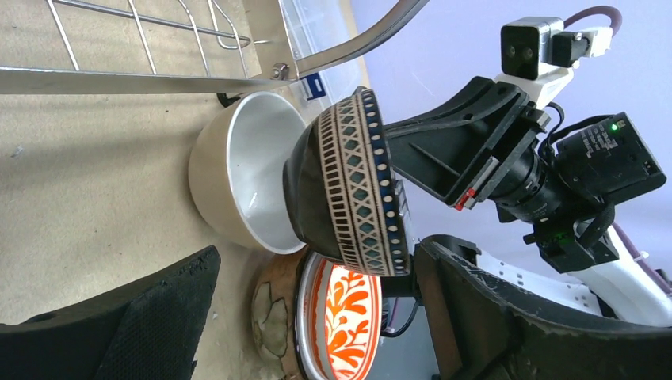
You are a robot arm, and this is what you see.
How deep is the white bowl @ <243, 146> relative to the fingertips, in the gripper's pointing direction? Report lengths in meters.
0.14 meters or so.
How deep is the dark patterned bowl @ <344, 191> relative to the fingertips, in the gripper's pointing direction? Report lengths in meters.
0.03 meters or so.
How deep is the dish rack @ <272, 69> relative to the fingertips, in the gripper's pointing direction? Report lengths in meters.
0.16 meters or so.
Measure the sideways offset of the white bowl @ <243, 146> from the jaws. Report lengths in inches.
Looks like 3 inches left.
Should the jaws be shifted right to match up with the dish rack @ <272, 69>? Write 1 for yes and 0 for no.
0
